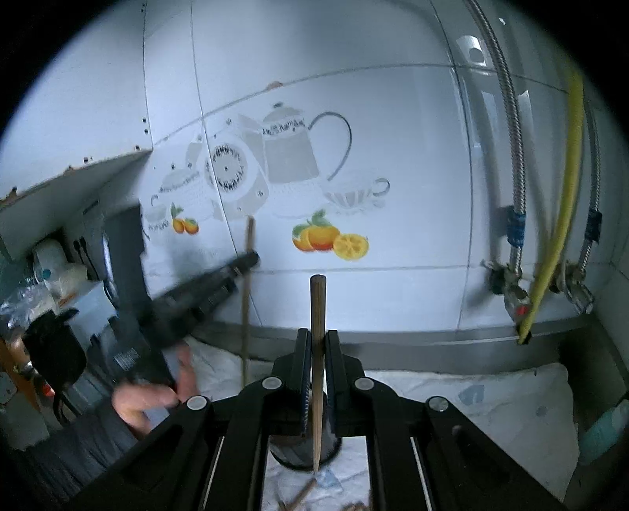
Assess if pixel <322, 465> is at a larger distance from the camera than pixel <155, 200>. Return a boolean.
false

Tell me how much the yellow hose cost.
I can't tell its price from the photo.

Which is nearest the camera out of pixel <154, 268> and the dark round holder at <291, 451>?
the dark round holder at <291, 451>

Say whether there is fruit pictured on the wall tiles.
Yes, there is.

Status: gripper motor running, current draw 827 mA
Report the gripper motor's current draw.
827 mA

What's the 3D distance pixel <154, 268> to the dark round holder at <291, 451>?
448 millimetres

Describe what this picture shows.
A black gripper holds an upright wooden stick in front of a tiled wall decorated with fruit and a pot, with hoses on the right and a hand holding another black device on the left.

